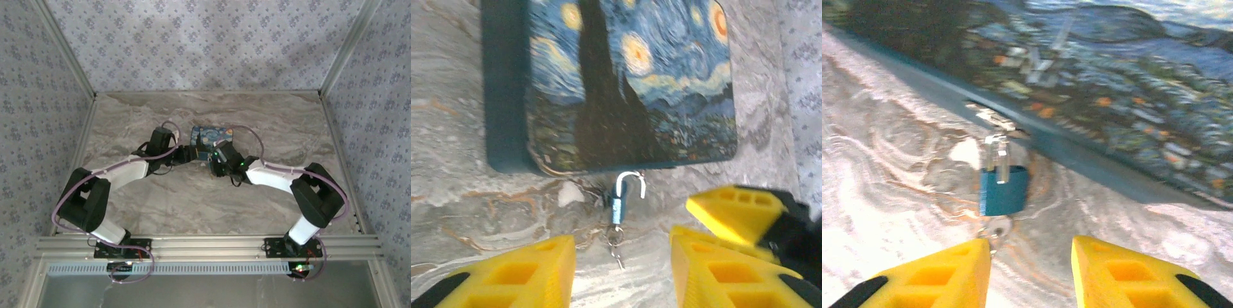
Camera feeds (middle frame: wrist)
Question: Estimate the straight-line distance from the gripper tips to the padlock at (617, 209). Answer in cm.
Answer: 9.5 centimetres

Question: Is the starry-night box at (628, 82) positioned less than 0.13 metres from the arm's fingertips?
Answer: yes

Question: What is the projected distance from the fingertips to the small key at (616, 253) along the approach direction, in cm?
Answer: 8.5 centimetres

